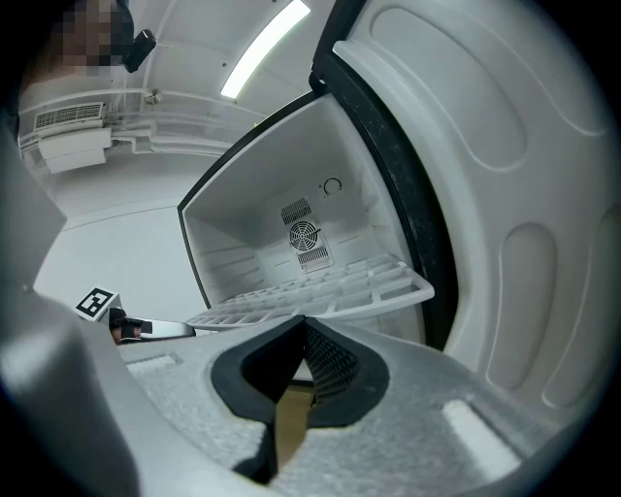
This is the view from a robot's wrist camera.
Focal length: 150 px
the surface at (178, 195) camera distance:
1655 mm.
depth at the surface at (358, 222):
352 mm.
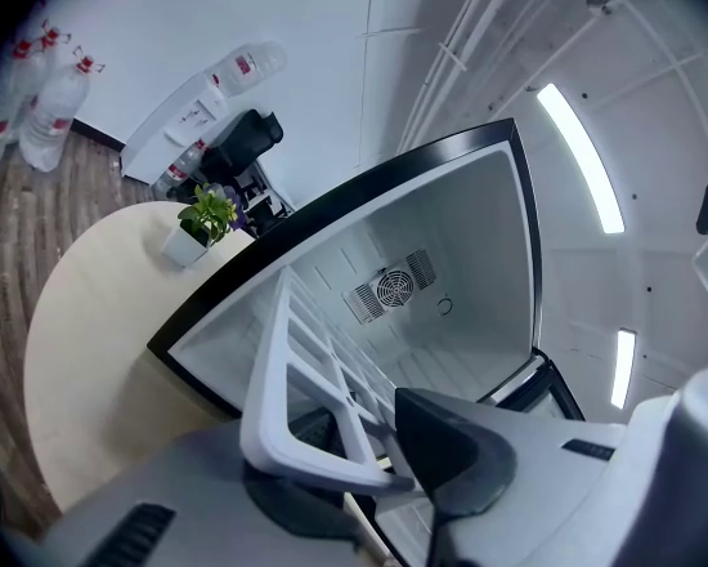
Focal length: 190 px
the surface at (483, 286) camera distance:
327 mm.
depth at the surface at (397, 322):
440 mm.
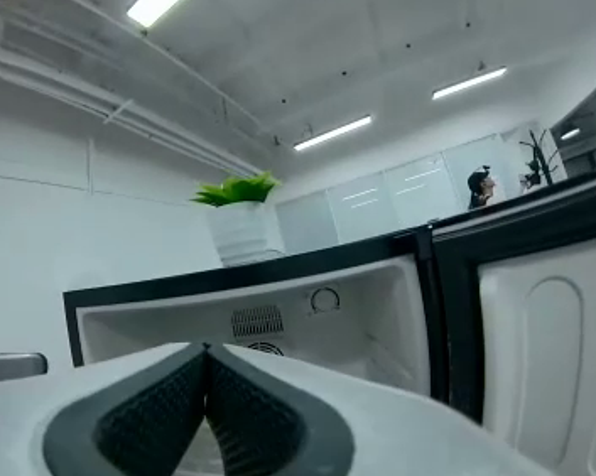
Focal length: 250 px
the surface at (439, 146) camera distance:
4424 mm.
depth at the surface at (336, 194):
4925 mm.
